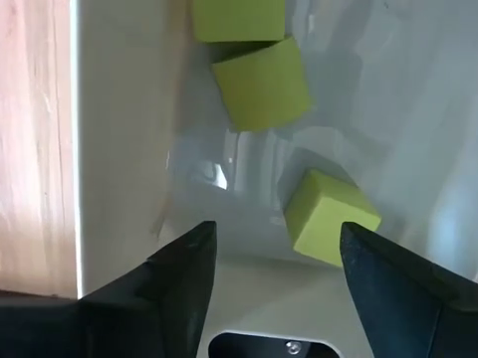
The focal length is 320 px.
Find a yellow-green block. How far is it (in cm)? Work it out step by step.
Pixel: (260, 79)
Opposite edges: (224, 103), (304, 75)
Size in the image = √((304 - 224)² + (103 - 75)²) = 85 px
True size ≈ 3.3 cm
Depth = focal length × true size / size in the image = 320 × 3.3 / 85 = 12.4 cm
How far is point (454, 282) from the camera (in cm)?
6.6
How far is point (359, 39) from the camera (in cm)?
13.6
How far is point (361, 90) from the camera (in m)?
0.146
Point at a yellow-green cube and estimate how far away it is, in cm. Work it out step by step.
Pixel: (229, 20)
Opposite edges: (193, 21), (284, 21)
Size in the image = 284 - 193 = 91 px
True size ≈ 2.9 cm
Depth = focal length × true size / size in the image = 320 × 2.9 / 91 = 10.2 cm
